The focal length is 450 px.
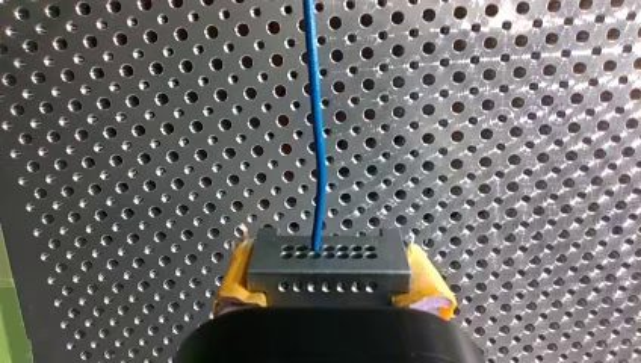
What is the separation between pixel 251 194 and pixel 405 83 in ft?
0.440

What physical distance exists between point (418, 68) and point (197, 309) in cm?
24.6

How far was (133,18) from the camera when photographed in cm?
29.5

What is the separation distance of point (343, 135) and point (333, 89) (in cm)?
3.2

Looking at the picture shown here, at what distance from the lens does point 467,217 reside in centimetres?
33.7

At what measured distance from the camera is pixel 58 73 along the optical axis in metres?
0.305

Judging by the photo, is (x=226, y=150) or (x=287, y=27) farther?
(x=226, y=150)

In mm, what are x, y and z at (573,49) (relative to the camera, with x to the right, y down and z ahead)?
(165, -95, 300)

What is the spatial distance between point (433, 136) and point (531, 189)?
8.3cm

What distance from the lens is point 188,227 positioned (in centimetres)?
34.0

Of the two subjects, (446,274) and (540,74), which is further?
(446,274)

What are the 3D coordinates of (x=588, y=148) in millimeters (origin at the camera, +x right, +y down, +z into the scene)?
(187, -32, 321)

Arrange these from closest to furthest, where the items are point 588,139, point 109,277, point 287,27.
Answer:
1. point 287,27
2. point 588,139
3. point 109,277

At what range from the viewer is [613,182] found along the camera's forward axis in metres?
0.329

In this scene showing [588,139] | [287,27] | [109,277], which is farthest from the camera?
[109,277]

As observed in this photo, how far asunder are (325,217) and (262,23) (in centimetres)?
14.0

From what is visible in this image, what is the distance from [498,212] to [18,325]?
386mm

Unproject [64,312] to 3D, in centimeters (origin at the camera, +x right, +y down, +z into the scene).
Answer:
(-20.5, 9.4, 36.3)

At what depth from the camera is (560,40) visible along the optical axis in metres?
0.299

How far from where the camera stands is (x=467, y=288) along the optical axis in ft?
1.166

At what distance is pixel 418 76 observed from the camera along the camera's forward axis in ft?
1.003

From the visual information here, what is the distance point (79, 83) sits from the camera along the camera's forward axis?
307 millimetres

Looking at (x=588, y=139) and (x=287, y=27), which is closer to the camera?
(x=287, y=27)
